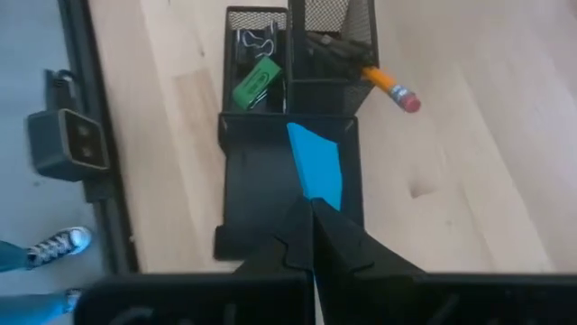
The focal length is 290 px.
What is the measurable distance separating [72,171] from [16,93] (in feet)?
2.492

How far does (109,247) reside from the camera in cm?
23.6

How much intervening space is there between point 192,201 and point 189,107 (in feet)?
0.288

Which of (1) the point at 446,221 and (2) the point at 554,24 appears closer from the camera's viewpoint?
(1) the point at 446,221

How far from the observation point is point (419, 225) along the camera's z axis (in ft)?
0.824

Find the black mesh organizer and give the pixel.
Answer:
(245,195)

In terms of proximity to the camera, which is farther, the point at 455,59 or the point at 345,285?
the point at 455,59

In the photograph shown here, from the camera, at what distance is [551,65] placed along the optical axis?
28.7cm

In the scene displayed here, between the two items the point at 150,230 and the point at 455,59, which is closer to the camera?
the point at 150,230

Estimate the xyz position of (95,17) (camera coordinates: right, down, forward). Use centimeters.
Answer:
(-19.8, -14.7, 29.3)

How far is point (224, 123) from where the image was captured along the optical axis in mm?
242

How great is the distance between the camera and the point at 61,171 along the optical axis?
0.683 ft

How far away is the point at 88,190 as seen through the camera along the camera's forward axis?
241 mm

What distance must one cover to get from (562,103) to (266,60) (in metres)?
0.286

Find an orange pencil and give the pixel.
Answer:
(391, 88)

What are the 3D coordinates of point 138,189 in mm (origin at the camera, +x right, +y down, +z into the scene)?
(-133, 23, 256)

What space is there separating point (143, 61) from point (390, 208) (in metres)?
0.271

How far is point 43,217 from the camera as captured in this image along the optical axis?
2.540 feet

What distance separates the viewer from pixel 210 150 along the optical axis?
0.867 feet
